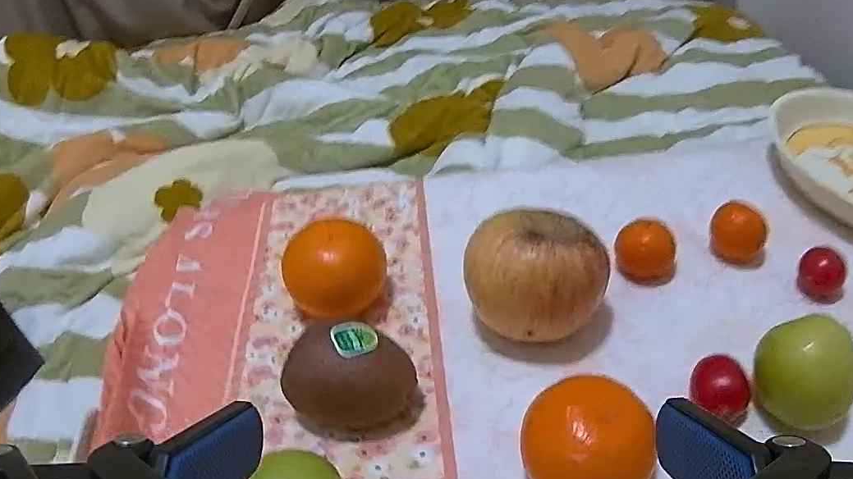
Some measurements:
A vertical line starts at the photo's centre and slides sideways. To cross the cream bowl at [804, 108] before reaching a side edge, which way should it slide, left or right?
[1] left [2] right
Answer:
2
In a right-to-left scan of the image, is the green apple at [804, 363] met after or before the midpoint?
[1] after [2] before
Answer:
2
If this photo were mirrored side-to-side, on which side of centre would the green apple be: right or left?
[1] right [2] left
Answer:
2
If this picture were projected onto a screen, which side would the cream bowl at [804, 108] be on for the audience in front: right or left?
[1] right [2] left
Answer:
1
